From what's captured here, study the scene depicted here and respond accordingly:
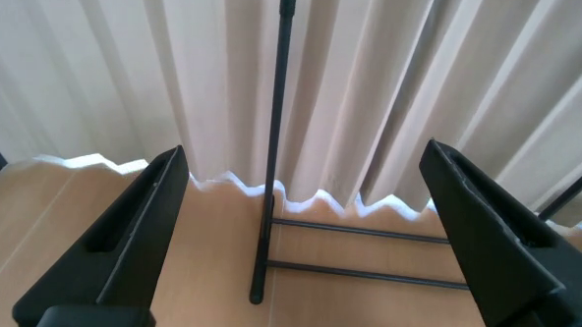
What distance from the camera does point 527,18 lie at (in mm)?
701

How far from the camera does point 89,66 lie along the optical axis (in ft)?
3.040

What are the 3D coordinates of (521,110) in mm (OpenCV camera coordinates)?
(643, -148, 909)

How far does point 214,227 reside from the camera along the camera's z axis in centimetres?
111.7

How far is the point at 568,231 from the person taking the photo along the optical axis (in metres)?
1.246

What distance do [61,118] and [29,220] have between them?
37.3 centimetres

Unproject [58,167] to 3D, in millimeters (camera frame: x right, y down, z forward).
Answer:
(-933, 16, 1256)

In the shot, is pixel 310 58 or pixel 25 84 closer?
pixel 310 58

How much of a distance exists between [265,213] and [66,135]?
807 millimetres

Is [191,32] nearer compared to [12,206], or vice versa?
[191,32]

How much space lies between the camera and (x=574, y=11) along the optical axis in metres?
0.734

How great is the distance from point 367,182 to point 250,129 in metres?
0.444

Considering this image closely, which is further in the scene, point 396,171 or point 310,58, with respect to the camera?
point 396,171

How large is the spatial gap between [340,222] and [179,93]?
703mm

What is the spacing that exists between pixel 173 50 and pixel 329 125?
1.588 ft

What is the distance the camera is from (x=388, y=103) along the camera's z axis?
0.885 meters

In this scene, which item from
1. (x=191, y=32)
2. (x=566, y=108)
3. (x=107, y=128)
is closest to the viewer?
(x=191, y=32)

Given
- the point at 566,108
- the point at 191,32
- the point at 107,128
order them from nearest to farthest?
the point at 191,32
the point at 566,108
the point at 107,128

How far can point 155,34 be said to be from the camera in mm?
828

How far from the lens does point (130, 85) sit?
96.3 centimetres

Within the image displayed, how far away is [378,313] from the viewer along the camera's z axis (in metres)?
0.959

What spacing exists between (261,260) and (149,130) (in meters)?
0.583

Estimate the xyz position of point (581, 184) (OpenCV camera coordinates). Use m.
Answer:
(0.688, 0.049, 0.773)
